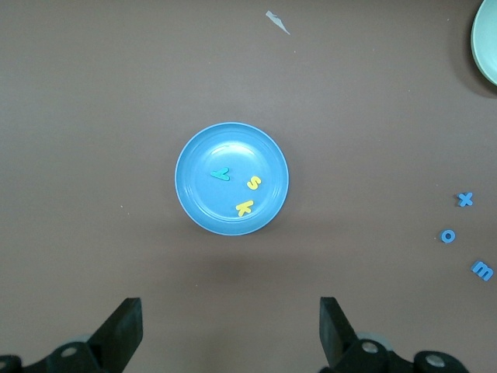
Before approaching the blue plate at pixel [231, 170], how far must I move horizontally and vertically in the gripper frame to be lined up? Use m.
You'd move 0.025 m to the left and 0.064 m up.
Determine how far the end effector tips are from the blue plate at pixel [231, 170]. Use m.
About 0.390 m straight-line.
